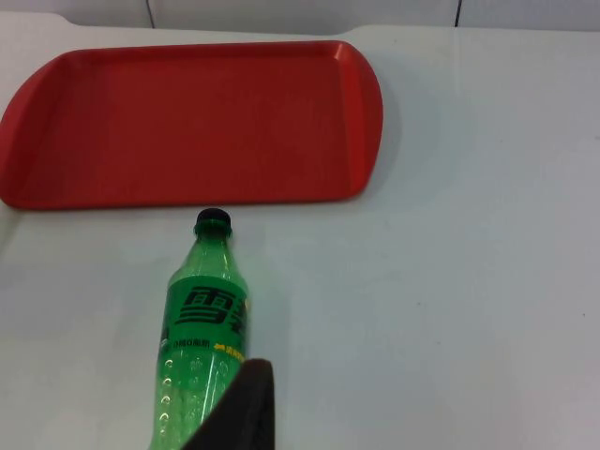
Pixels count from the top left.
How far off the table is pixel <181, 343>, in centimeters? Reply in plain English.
Its height is 5.8 cm.

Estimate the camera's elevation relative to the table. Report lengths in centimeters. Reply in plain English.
The camera is at 38.2 cm.

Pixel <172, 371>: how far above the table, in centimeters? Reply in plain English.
Its height is 5.3 cm.

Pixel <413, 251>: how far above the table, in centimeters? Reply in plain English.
Its height is 0.0 cm.

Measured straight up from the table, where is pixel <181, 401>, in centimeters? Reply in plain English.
It's 5.0 cm up.

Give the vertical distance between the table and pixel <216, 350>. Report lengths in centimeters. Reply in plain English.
It's 5.3 cm up.

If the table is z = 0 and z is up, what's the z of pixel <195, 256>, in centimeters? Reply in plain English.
It's 4.3 cm up.

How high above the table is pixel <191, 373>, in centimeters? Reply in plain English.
It's 5.5 cm up.

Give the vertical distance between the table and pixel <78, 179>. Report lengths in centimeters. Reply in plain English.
Its height is 0.0 cm.

